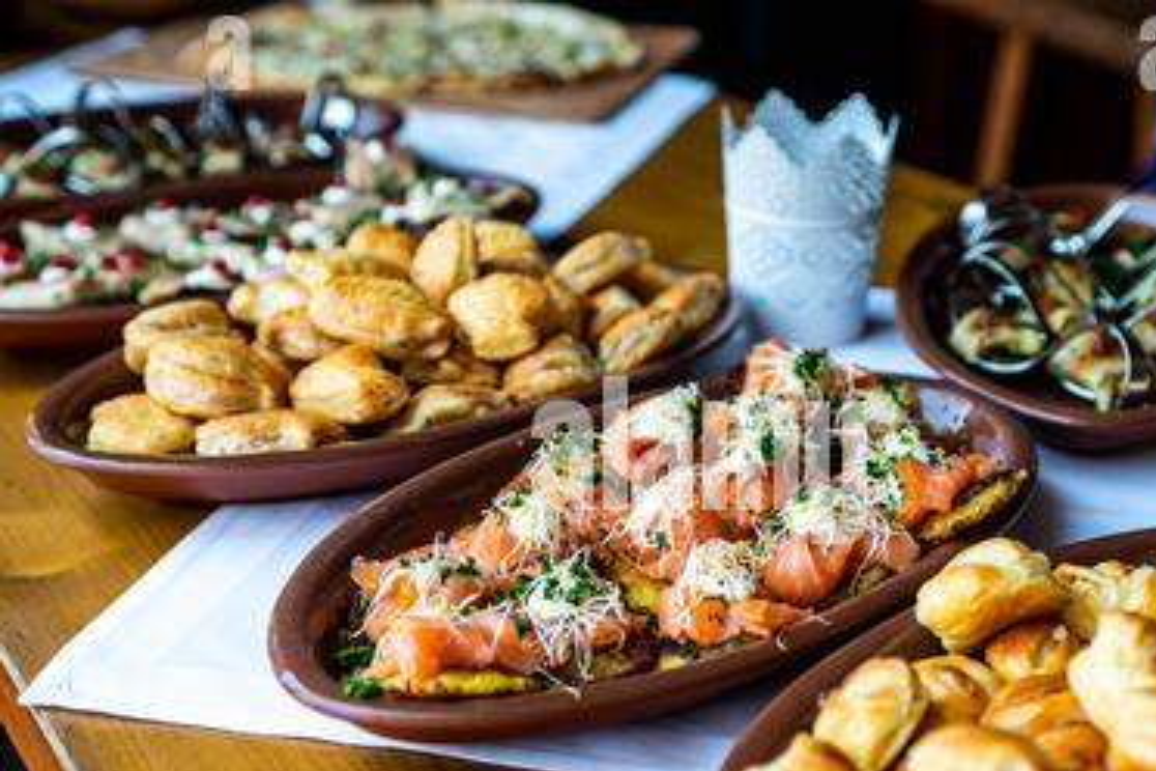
Looking through the camera, the pile of pastries near <393, 340> is about 1.059 metres away.
The length of the oval brown ceramic platter near <595, 701> is about 0.319 metres.
In this image, the depth of the oval brown ceramic platter near <595, 701> is roughly 0.841 metres.
Measured end to end, the pile of pastries near <393, 340> is approximately 0.325 metres.
